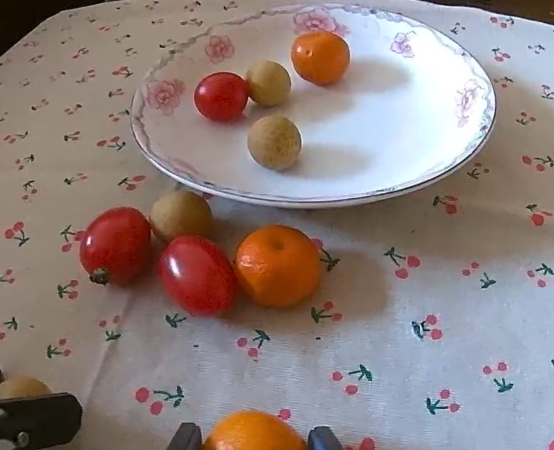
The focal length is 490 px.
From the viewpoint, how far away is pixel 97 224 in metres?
0.205

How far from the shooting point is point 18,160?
0.279 metres

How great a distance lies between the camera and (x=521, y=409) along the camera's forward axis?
0.160 meters

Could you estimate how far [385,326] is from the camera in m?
0.187

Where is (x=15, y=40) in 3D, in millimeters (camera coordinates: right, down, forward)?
(-269, -210, 454)

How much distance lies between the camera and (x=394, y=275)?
201mm

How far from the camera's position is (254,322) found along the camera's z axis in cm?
19.4

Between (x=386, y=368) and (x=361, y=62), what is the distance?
0.626 ft

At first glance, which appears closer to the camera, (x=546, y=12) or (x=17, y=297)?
(x=17, y=297)

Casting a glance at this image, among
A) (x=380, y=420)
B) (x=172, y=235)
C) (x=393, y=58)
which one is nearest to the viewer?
(x=380, y=420)

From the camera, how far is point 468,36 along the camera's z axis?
32.3 cm

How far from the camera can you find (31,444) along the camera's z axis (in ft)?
0.446

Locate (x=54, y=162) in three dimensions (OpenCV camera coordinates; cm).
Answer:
(-13.0, -4.1, 27.3)

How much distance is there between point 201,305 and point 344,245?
0.221 ft

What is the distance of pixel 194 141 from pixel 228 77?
1.56 inches

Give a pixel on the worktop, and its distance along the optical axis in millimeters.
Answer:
(546, 233), 207 millimeters

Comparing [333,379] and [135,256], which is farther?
[135,256]

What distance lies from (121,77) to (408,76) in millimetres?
191
